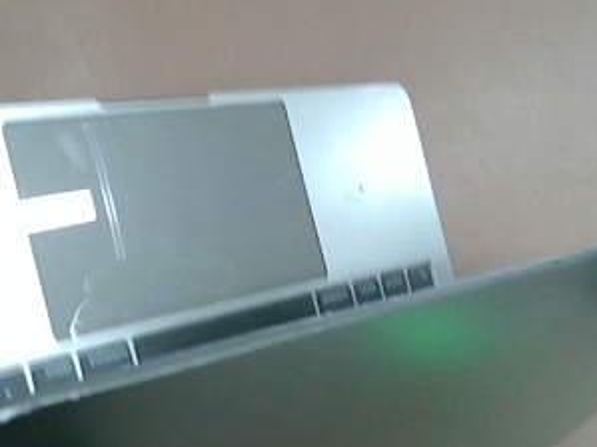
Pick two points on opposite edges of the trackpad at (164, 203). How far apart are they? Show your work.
Real size: about 8.2 cm
Edges: (143, 109), (189, 308)
Apparent size = sqrt((189 - 143)^2 + (308 - 109)^2) = 204 px
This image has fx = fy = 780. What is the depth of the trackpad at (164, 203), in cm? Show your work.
Depth = focal length * real size / apparent size = 780 * 8.2 / 204 = 31.4 cm
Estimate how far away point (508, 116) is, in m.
0.445
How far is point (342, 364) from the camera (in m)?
0.160
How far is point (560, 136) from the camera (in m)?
0.471
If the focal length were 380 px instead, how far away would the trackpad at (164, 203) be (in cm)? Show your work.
Depth = focal length * real size / apparent size = 380 * 8.2 / 204 = 15.3 cm
